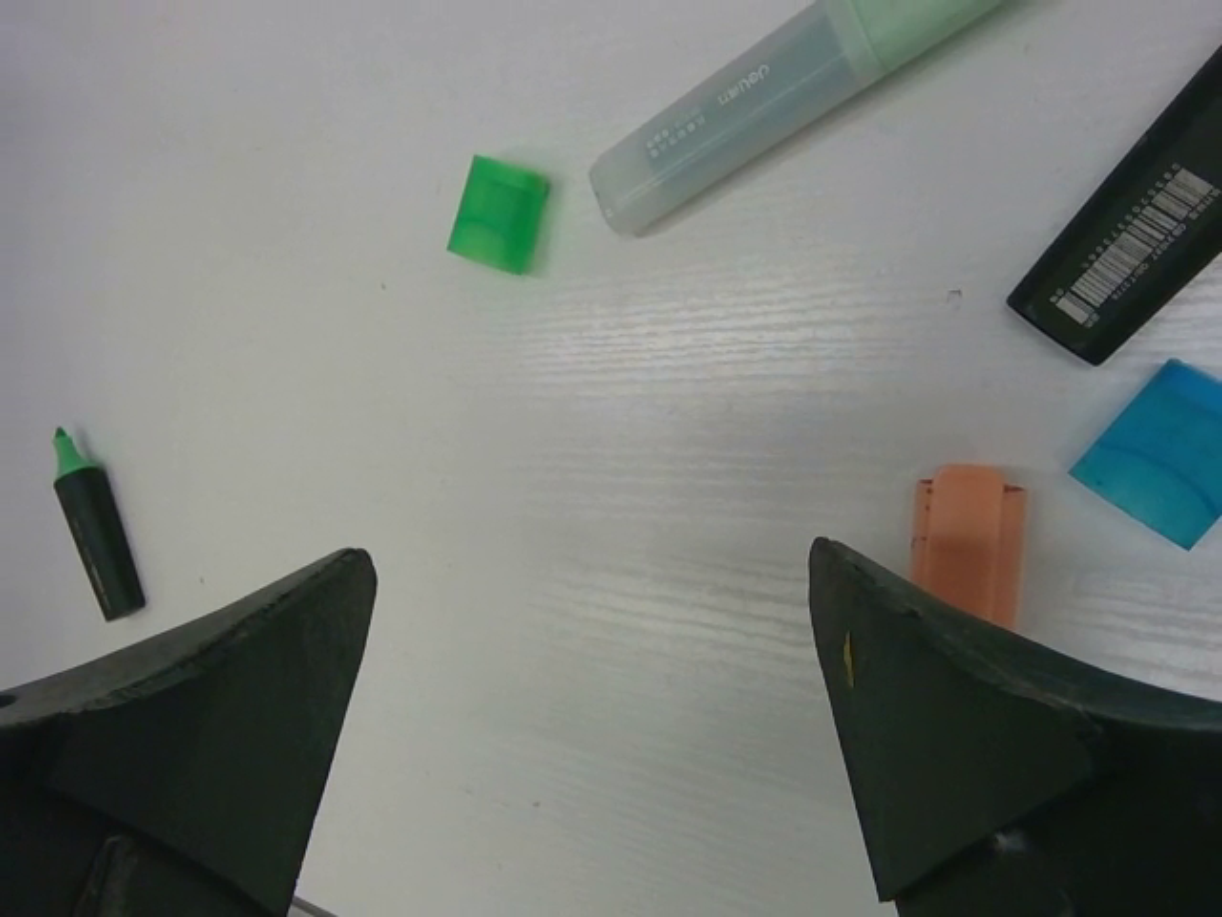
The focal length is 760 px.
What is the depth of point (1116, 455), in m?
0.155
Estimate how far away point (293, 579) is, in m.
0.122
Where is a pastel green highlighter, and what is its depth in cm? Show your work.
Location: (764, 86)
Opposite edges: (760, 40), (812, 122)
Size in pixels = √((812 − 760)² + (122 − 40)²) = 97 px
Real size ≈ 2.4 cm
Distance = focal length × real size / size in pixels = 760 × 2.4 / 97 = 18.8 cm
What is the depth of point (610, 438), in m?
0.227
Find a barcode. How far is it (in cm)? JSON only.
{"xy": [1133, 234], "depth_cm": 14.8}
